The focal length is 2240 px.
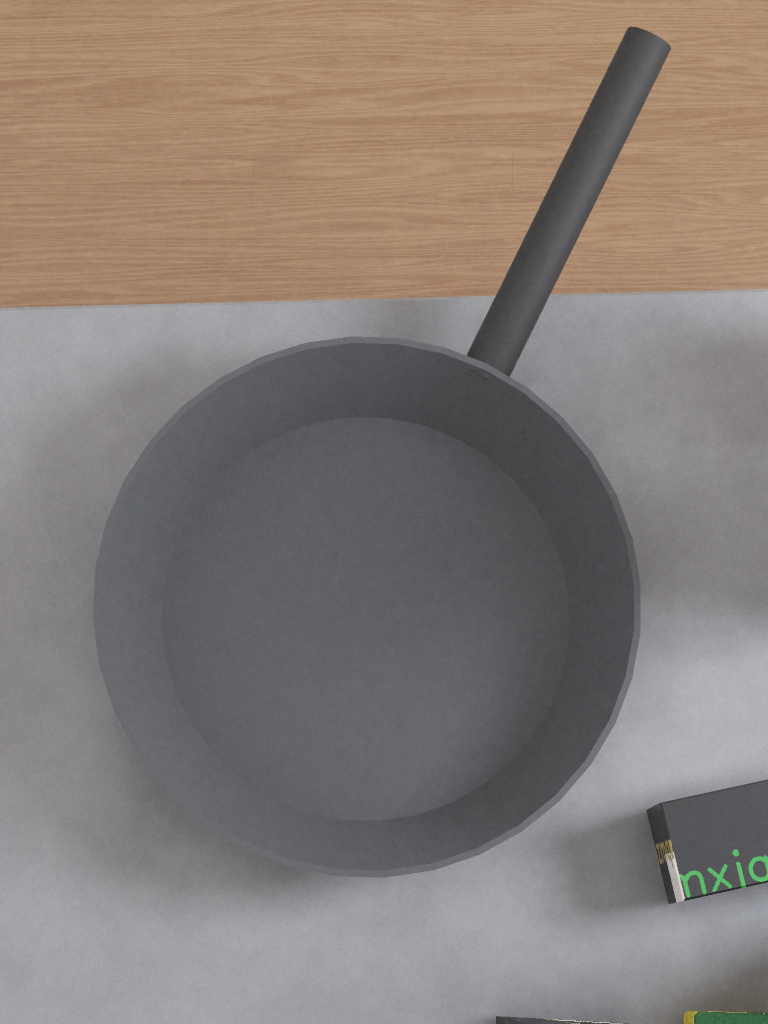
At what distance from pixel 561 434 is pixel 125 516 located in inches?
7.76

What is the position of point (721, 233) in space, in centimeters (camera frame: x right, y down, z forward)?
(31.1, -25.7, 206.5)

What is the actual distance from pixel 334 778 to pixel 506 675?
9.1cm

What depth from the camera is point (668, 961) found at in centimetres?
99.5

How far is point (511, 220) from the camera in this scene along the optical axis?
2.062m

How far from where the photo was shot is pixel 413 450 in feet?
3.398

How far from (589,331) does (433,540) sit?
12.6 cm

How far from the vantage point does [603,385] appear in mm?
1049

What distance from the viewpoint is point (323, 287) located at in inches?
80.45

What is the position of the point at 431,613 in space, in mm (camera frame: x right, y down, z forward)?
(22, 46, 1020)

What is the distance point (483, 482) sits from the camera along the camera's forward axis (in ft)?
3.391

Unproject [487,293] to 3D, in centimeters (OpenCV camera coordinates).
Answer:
(9.5, -20.0, 204.7)

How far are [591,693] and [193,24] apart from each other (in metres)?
1.254

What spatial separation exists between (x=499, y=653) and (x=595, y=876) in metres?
0.108

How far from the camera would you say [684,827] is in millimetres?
965

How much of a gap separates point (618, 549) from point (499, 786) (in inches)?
4.64

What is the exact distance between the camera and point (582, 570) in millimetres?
1014

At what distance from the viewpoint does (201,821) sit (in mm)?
958
